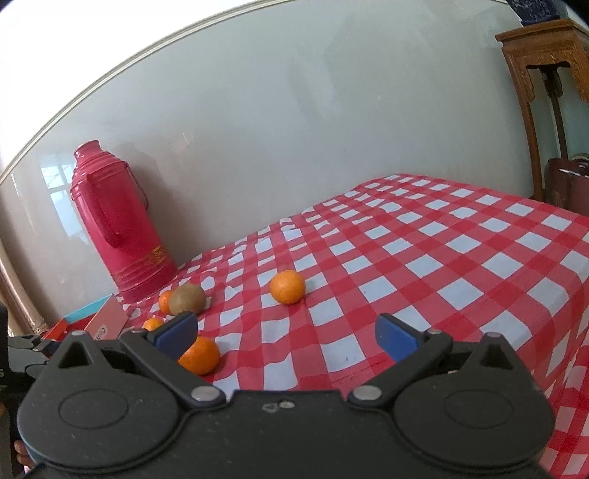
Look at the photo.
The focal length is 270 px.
Along the camera's viewing axis, the surface at (302, 383) is 7.1 inches out.
The surface at (113, 165) sits 17.8 inches from the camera.
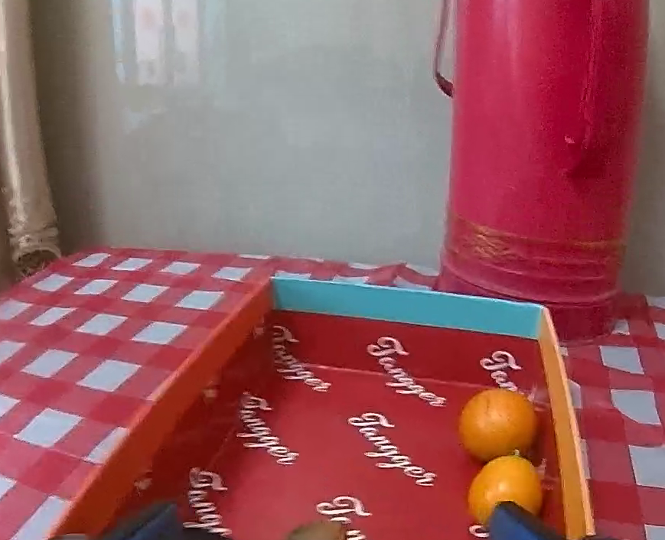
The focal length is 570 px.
Along the camera's viewing axis, the surface at (481, 161) is 14.7 inches out.
The surface at (368, 417) sits 11.7 inches from the camera.
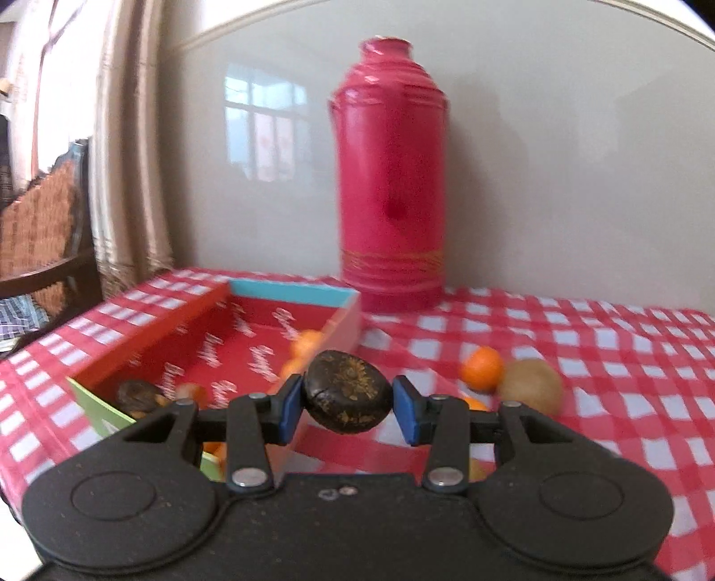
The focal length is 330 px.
Along the camera's viewing axis, the surface at (347, 414) is 4.5 inches out.
The surface at (291, 333) sits 14.4 inches from the camera.
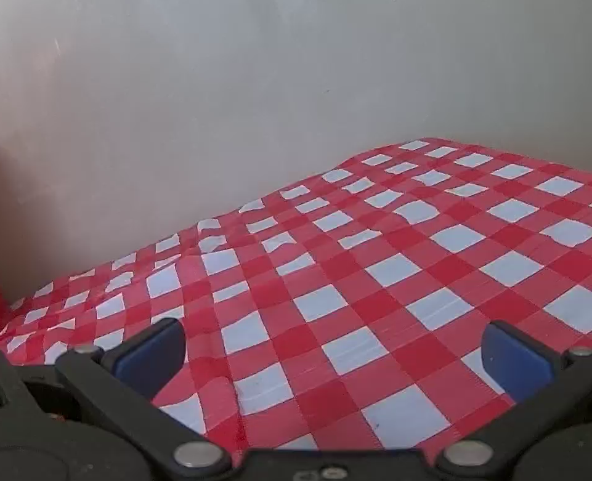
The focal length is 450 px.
Along the camera's viewing axis, the surface at (161, 12) is 18.5 inches out.
The surface at (363, 253) sits 13.6 inches from the camera.
